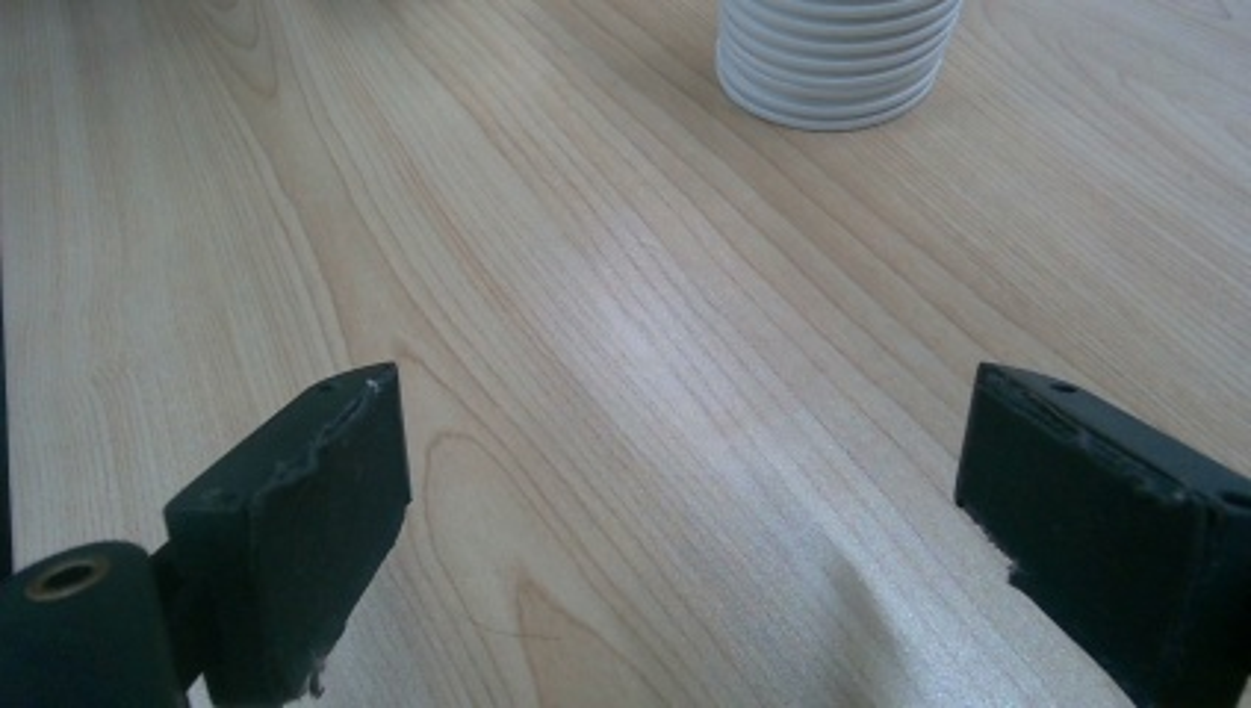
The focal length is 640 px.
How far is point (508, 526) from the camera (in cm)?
14.3
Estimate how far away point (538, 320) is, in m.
0.172
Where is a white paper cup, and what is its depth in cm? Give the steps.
Location: (827, 63)
Edge pixels: (718, 64), (939, 64)
Size in pixels = 939 − 718 = 221 px
Real size ≈ 6.7 cm
Distance = focal length × real size / size in pixels = 640 × 6.7 / 221 = 19.4 cm
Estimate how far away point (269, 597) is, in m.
0.062
